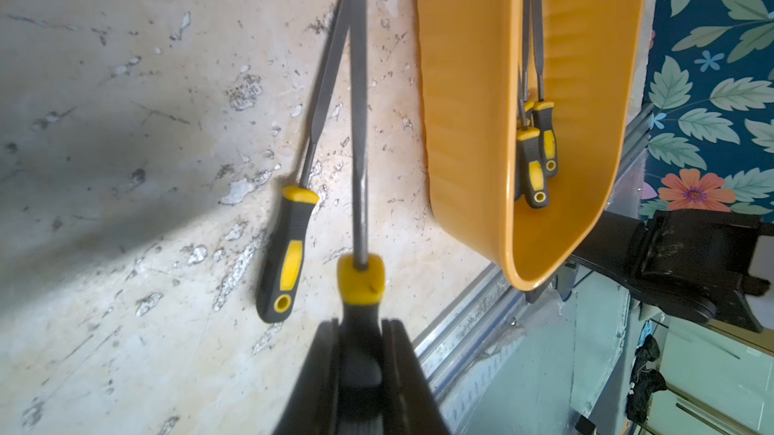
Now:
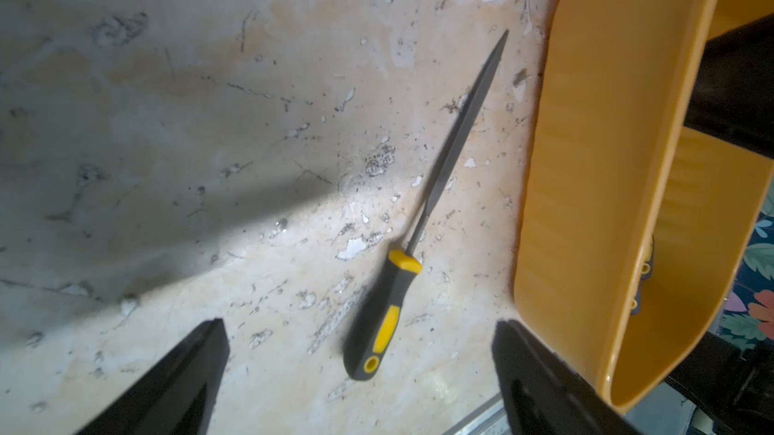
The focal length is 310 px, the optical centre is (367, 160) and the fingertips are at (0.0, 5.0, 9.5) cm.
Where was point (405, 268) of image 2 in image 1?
[299, 200]
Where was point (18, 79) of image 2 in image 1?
out of view
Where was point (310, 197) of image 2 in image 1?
[168, 141]
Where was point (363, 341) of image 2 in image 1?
[269, 283]
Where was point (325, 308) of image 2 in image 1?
[221, 259]
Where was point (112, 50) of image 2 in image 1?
out of view
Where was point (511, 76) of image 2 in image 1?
out of view
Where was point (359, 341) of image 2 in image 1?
[266, 284]
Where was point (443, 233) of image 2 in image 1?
[342, 163]
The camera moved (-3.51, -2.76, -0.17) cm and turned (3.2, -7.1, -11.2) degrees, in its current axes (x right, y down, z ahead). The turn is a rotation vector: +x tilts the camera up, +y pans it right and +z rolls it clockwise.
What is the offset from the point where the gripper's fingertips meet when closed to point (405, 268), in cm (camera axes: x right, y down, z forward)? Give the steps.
Same point in image 1: (299, 200)
Lens distortion: small
With the camera's turn undone = (299, 200) rotated by (-3.2, 7.1, 11.2) degrees = (330, 207)
Disparity in x = 330 − 405 = -75 px
Pixels from centre = 330 − 367 = -37 px
Depth = (focal length × move right − pixels from centre × move ahead) / disparity = (310 × (-3.51) − (-37) × (-0.17)) / (-75) = (-1088.1 − 6.29) / (-75) = -1094.39 / (-75) = 14.6 cm
Right of the camera ≈ 1.8 cm
Down from the camera ≈ 4.8 cm
Offset = (right, down, depth) − fingertips = (1.8, 4.8, 14.6) − (0.0, 5.0, 9.5) = (1.8, -0.2, 5.1) cm
Between the fingers? no
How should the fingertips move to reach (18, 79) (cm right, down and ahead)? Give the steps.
Same point in image 1: out of view, so can't triangulate
Estimated depth ≈ 8.1 cm
Right of the camera = (x − centre x) × depth / focal length = (18 − 367) × 8.1 / 310 = -9.1 cm
Down from the camera = (y − centre y) × depth / focal length = (79 − 160) × 8.1 / 310 = -2.1 cm
Offset = (right, down, depth) − fingertips = (-9.1, -2.1, 8.1) − (0.0, 5.0, 9.5) = (-9.1, -7.1, -1.4) cm
Between the fingers? no
